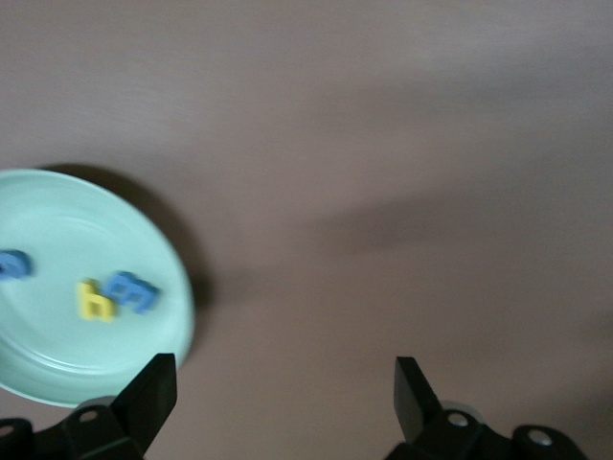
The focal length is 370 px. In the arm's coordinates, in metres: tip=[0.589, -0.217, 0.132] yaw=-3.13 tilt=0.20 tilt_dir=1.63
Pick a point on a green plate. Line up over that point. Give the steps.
Green plate: at (78, 230)
Going straight down, the gripper lands at: (294, 262)
Error right in the picture ≈ -0.166 m
Error up in the picture ≈ 0.031 m
Picture right, in the arm's axes = (cos(yaw), sin(yaw)) = (cos(-3.13), sin(-3.13)) = (-1.000, -0.012)
Picture up, in the arm's axes = (-sin(yaw), cos(yaw)) = (0.012, -1.000)
Move = error right · picture right + error up · picture up = -0.166 · (-1.000, -0.012) + 0.031 · (0.012, -1.000) = (0.166, -0.029) m
Target = tip + move = (0.589, -0.217) + (0.166, -0.029) = (0.755, -0.246) m
Length of the move = √(0.166² + (-0.029)²) = 0.169 m
Lined up before moving (within 0.02 m)? 0.169 ≥ 0.02, so no
